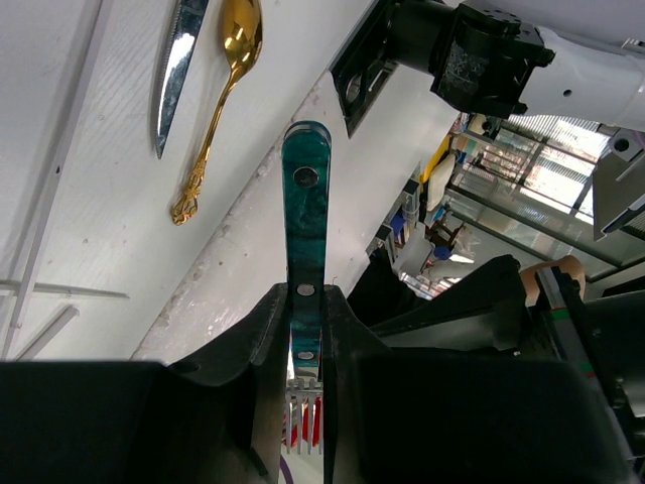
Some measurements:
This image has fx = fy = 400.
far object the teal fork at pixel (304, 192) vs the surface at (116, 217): surface at (116, 217)
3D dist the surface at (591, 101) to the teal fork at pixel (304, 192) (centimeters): 35.1
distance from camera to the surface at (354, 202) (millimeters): 597
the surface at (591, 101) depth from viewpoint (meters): 0.337
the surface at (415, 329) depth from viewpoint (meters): 0.184
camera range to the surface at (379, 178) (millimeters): 652
